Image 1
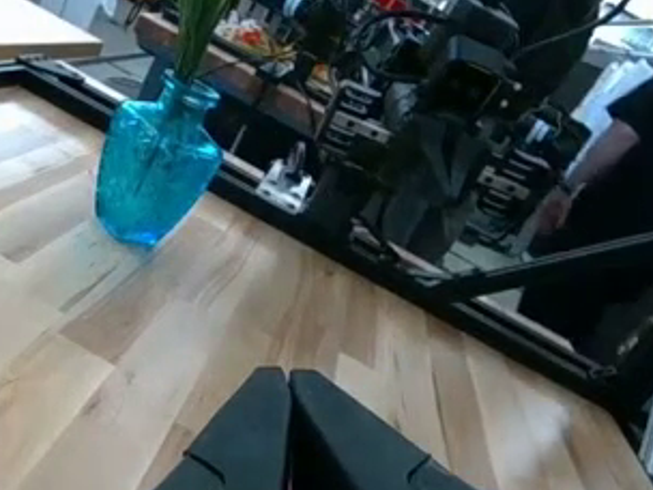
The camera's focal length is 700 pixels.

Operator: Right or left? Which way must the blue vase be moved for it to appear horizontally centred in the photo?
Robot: right
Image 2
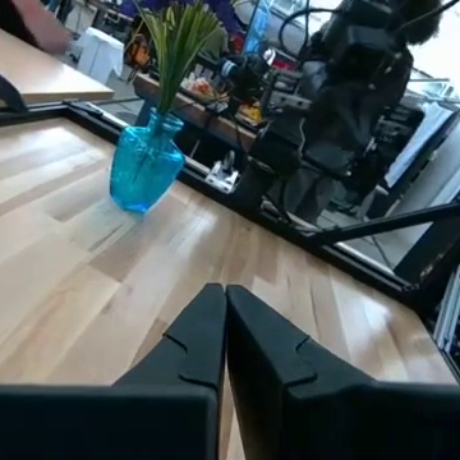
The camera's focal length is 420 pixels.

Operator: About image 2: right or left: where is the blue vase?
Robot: left
